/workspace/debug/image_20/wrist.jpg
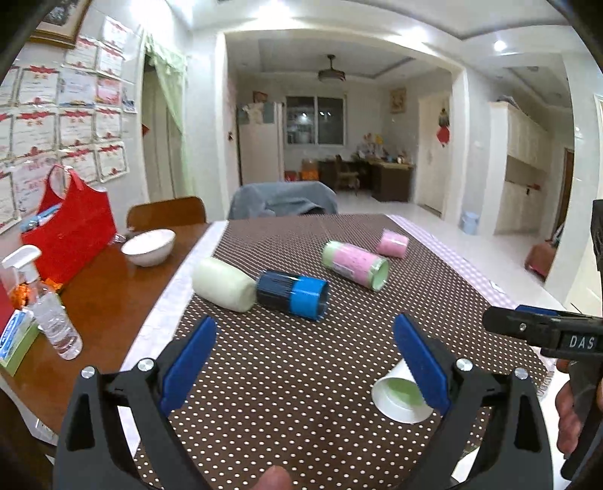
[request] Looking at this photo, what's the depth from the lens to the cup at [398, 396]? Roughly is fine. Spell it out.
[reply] Twenty-one centimetres.
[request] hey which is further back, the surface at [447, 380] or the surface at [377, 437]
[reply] The surface at [377, 437].
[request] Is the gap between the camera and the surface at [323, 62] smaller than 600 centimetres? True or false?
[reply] True.
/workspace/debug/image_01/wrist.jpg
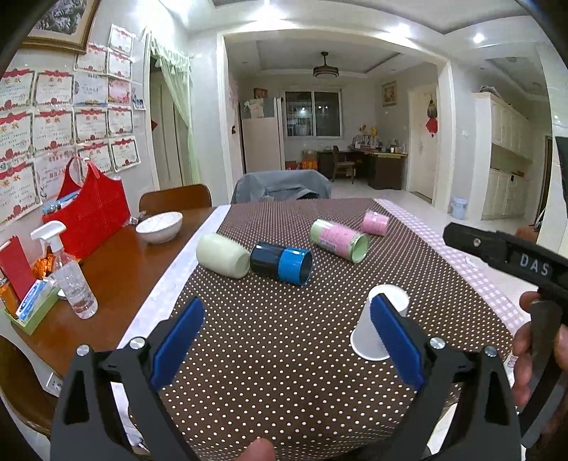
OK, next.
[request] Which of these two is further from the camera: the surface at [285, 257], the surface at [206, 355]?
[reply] The surface at [285, 257].
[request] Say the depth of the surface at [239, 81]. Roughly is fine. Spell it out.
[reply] Three hundred twenty centimetres.
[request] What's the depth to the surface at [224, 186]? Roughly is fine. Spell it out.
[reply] Two hundred forty-two centimetres.
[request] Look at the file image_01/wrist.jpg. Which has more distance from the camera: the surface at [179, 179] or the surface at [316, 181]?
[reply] The surface at [179, 179].
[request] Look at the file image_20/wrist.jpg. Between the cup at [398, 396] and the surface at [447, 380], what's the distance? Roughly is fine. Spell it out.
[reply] Twenty centimetres.
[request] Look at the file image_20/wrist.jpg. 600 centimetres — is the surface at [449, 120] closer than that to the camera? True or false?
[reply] True.
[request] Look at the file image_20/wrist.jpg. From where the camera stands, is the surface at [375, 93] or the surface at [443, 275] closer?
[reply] The surface at [443, 275].
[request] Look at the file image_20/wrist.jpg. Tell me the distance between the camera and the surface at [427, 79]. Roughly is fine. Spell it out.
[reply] Two hundred seventy-two centimetres.
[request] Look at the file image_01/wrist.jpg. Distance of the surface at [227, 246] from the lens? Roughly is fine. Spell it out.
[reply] Forty-two centimetres.
